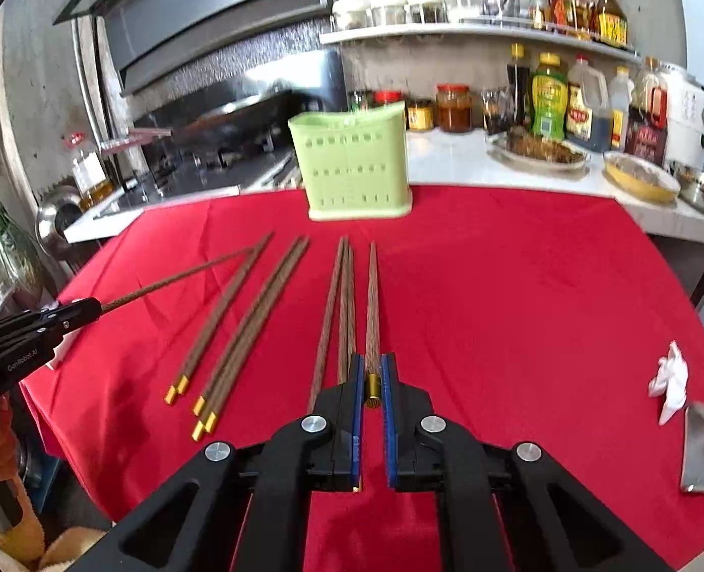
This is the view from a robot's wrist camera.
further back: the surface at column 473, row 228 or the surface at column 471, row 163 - The surface at column 471, row 163.
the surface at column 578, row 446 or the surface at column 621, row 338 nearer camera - The surface at column 578, row 446.
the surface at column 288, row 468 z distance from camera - 2.4 inches.
